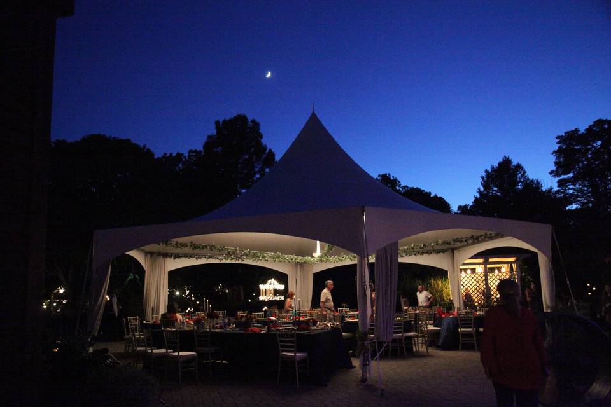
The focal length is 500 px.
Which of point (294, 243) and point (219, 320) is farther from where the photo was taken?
point (294, 243)

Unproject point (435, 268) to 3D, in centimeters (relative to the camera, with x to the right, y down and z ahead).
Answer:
(546, 275, 2111)

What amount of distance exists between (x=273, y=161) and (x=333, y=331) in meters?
18.9

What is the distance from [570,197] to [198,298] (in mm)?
19442

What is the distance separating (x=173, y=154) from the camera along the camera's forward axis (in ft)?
82.0

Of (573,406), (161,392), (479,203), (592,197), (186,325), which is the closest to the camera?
(573,406)

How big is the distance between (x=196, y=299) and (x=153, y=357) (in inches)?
500

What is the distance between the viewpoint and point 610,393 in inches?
147

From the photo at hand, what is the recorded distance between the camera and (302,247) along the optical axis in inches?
582

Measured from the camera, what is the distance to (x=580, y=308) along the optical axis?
13922mm

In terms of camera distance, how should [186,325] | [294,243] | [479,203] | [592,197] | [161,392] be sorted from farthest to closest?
1. [479,203]
2. [592,197]
3. [294,243]
4. [186,325]
5. [161,392]

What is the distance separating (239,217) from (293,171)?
2026 mm

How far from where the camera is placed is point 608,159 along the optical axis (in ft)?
86.3

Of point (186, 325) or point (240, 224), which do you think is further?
point (186, 325)

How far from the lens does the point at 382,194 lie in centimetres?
888

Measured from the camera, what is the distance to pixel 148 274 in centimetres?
1309

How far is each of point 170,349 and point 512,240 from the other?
23.6ft

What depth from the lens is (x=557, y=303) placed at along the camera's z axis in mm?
10617

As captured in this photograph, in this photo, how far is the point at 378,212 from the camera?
718 centimetres

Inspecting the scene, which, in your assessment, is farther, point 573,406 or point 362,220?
point 362,220

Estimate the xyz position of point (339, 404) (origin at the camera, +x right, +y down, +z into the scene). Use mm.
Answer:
(406, 2403, 5969)

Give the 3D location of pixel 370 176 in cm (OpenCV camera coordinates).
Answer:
(126, -52, 968)

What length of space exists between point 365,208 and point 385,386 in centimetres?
251
